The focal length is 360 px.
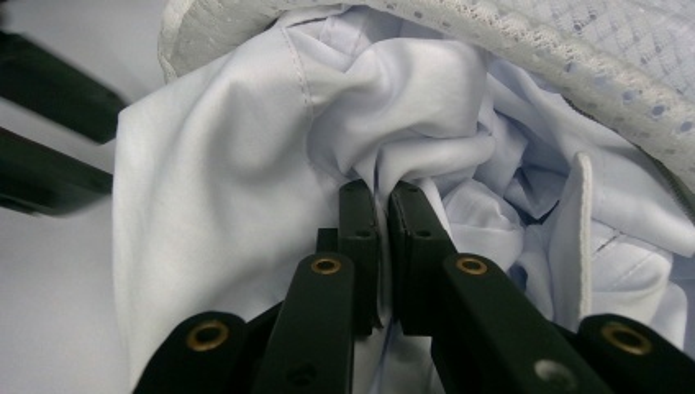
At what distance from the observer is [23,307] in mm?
139

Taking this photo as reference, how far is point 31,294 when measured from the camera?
5.54 inches

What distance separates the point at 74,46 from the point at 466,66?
18.9cm

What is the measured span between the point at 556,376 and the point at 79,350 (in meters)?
0.16

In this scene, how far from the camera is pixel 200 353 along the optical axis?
2.19 inches

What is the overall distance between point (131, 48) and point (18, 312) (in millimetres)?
130

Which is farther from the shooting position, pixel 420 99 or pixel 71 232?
pixel 71 232

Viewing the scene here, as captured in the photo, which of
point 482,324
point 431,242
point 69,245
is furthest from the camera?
point 69,245

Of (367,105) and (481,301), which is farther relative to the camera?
(367,105)

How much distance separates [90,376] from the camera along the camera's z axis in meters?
0.14

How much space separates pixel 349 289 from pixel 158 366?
0.03 metres

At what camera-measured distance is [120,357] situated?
0.14m

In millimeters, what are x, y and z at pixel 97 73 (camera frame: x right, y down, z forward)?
(-123, -62, 174)

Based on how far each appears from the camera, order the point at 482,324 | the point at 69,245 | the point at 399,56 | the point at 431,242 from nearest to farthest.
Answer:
the point at 482,324
the point at 431,242
the point at 399,56
the point at 69,245

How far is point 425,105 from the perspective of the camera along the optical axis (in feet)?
0.35

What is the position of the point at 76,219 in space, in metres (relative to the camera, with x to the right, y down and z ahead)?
(-0.116, 0.009, 0.151)

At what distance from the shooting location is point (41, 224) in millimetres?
149

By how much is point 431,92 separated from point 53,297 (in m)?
0.16

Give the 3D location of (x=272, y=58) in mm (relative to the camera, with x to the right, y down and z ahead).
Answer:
(-20, -39, 98)

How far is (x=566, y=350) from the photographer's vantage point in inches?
2.07

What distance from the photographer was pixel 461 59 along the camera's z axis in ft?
0.35

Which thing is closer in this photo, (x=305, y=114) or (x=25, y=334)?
(x=305, y=114)

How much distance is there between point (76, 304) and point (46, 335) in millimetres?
14
